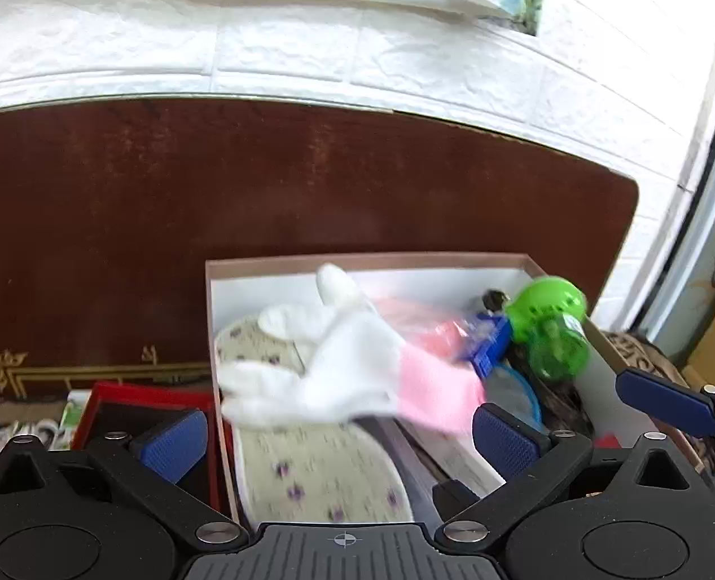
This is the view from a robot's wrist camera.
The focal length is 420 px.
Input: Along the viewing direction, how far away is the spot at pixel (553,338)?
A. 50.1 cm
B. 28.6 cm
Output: B
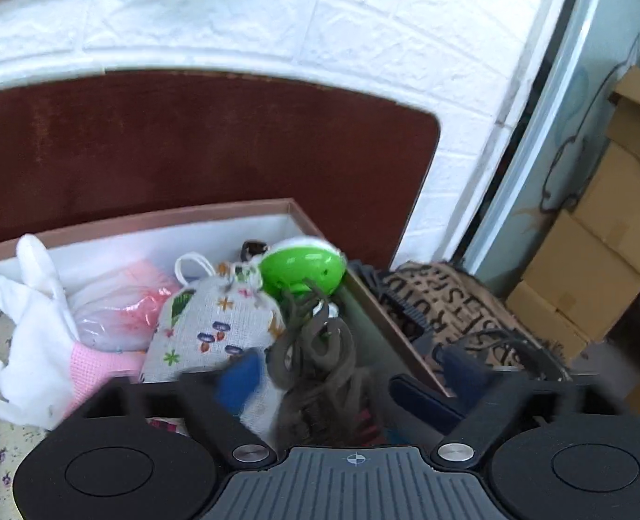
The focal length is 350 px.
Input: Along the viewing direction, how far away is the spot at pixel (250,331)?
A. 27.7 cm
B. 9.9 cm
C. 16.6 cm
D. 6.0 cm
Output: C
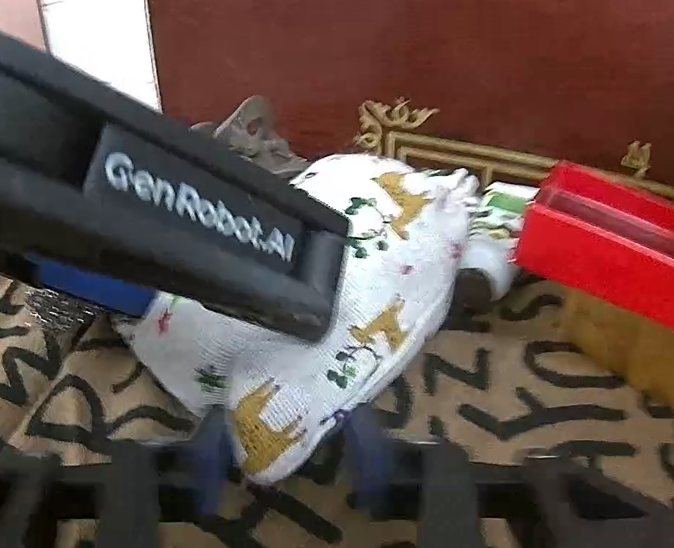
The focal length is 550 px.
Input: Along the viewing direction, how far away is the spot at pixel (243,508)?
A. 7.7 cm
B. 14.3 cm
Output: B
